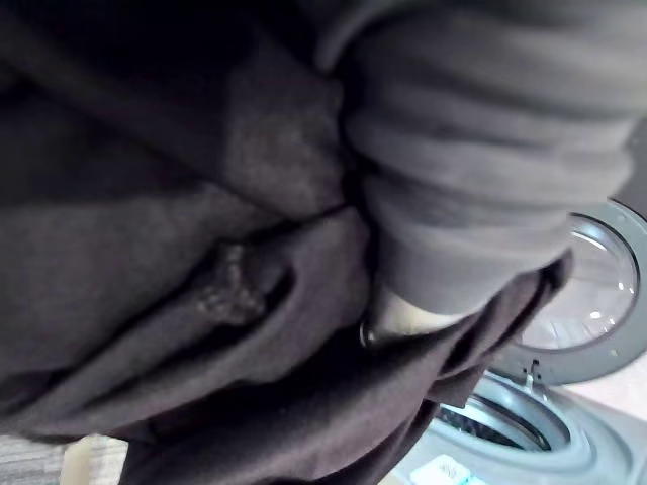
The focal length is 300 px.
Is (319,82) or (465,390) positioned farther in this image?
(465,390)

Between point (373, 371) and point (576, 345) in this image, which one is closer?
point (373, 371)

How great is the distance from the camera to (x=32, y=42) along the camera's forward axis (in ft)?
0.143

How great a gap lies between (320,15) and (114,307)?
0.062 metres

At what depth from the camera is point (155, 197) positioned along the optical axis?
0.052 m

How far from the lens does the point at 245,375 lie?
0.062 meters

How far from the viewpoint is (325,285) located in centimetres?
6.5

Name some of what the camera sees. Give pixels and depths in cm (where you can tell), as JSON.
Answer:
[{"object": "dark cloth", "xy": [182, 253], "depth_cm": 5.5}, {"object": "drum", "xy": [496, 419]}]

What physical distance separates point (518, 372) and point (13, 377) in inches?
25.21

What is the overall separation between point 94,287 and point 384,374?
0.195ft

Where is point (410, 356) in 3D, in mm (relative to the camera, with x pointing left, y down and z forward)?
(-18, 24, 69)

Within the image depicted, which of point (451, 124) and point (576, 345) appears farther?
point (576, 345)

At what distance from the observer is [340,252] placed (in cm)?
6.4

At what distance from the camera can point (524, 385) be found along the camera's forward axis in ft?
1.476

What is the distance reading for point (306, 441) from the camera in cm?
6.7

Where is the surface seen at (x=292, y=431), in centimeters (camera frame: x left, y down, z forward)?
(0.8, 3.9, 6.7)

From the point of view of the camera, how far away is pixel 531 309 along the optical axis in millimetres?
93

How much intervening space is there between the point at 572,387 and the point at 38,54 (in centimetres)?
66.6
